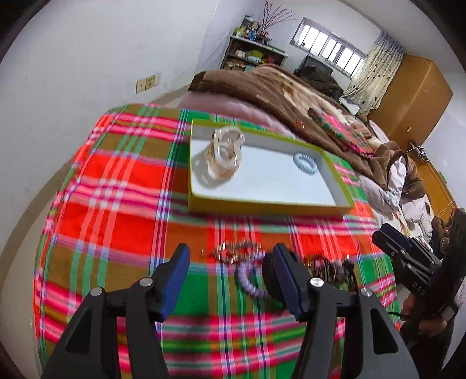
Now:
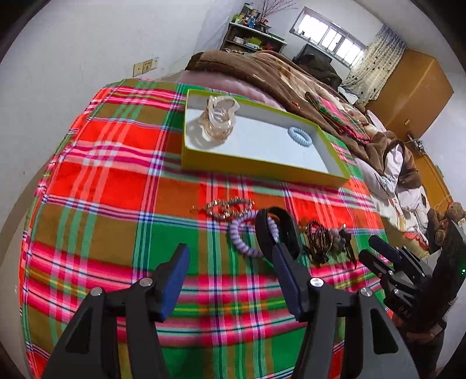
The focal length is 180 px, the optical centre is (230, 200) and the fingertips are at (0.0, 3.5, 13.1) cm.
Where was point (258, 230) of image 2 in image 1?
[265, 272]
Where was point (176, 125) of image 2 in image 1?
[181, 159]
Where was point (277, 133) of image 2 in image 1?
[282, 162]
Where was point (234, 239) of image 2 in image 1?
[242, 282]
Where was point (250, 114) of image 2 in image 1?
[255, 143]
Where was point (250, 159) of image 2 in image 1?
[257, 202]
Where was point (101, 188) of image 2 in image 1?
[109, 232]
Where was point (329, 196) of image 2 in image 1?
[334, 226]
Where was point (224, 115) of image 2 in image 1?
[230, 146]
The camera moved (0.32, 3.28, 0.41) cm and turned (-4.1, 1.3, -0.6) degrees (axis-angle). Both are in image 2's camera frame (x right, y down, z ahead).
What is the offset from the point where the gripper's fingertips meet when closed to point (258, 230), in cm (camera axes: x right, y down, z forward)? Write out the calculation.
Match in image 1: (265, 272)
Lens distortion: too large to triangulate
Depth ≈ 16.7 cm
Right of the camera = (x − centre x) × depth ÷ focal length = (258 − 230) × 16.7 ÷ 180 = 2.6 cm
Down from the camera = (y − centre y) × depth ÷ focal length = (230 − 200) × 16.7 ÷ 180 = 2.8 cm
From the fingertips = (right, down, depth) − fingertips = (2.6, 2.8, 16.7) − (0.0, 3.5, 13.1) = (2.6, -0.7, 3.6) cm
Between the fingers? no
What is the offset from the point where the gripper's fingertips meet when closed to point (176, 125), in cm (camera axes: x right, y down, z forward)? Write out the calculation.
Match in image 1: (181, 159)
Lens distortion: too large to triangulate
Depth ≈ 23.2 cm
Right of the camera ≈ -7.7 cm
Down from the camera ≈ -10.7 cm
From the fingertips = (right, down, depth) − fingertips = (-7.7, -10.7, 23.2) − (0.0, 3.5, 13.1) = (-7.7, -14.2, 10.1) cm
Between the fingers? no
